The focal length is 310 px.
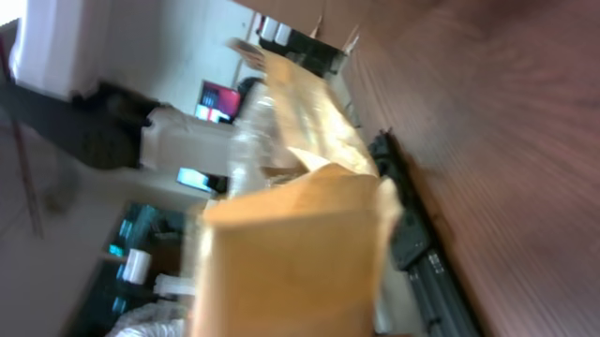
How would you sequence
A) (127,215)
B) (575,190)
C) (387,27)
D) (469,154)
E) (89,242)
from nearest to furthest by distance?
(575,190) < (469,154) < (387,27) < (89,242) < (127,215)

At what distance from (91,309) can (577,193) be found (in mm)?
4343

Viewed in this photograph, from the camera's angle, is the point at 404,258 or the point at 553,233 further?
the point at 404,258

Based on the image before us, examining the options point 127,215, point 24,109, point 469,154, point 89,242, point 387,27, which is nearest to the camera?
point 24,109

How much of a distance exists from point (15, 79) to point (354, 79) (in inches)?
25.98

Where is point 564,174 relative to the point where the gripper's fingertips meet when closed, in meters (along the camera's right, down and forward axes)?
(0.232, -0.028, 0.166)

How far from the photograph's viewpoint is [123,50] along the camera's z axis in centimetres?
359.2

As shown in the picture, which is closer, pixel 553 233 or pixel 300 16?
pixel 553 233

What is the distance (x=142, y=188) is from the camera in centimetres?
429.6

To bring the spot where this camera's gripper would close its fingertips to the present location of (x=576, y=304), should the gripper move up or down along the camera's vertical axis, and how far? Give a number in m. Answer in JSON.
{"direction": "down", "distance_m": 0.070}

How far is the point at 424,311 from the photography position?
33.8cm

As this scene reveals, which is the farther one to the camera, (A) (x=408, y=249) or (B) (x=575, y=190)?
(A) (x=408, y=249)

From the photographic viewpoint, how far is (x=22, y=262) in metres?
3.32

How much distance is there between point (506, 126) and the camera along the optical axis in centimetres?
32.8

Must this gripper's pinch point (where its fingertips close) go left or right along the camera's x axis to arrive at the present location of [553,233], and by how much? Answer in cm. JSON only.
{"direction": "right", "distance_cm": 21.9}

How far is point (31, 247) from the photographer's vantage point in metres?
3.44

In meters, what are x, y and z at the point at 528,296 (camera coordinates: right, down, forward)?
(0.200, 0.112, 0.261)

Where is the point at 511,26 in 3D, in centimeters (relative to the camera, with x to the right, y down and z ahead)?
(25.4, -16.7, 35.8)

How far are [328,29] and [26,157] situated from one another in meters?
4.07

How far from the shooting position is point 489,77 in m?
0.37

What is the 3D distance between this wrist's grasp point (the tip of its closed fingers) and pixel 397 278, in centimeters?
36.8

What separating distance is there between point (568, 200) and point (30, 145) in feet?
14.96

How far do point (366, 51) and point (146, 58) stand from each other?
12.185 feet

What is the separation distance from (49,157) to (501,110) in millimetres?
4654

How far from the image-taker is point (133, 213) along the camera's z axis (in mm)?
4156

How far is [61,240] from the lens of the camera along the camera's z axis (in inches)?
143.42

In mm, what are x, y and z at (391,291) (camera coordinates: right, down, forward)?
(130, 172, 419)
